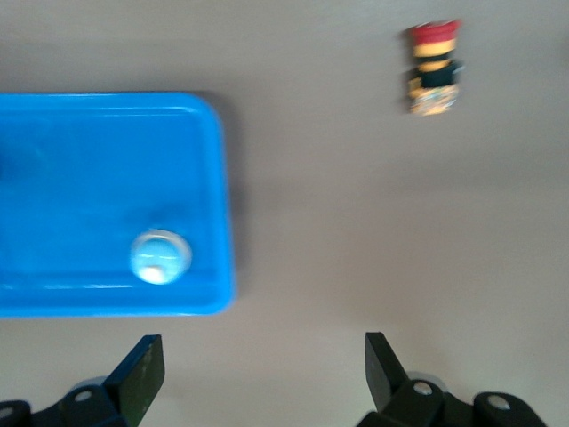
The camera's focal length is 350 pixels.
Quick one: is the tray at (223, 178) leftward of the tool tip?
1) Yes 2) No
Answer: 1) Yes
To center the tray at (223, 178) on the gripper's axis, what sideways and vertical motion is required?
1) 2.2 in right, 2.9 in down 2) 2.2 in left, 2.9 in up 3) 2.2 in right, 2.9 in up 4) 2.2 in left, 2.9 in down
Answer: 2) 2.2 in left, 2.9 in up
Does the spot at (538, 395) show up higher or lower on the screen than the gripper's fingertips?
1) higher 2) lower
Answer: 2) lower
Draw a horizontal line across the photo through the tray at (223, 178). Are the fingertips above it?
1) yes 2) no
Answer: 2) no
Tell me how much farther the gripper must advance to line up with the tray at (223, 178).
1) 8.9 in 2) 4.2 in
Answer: 1) 8.9 in
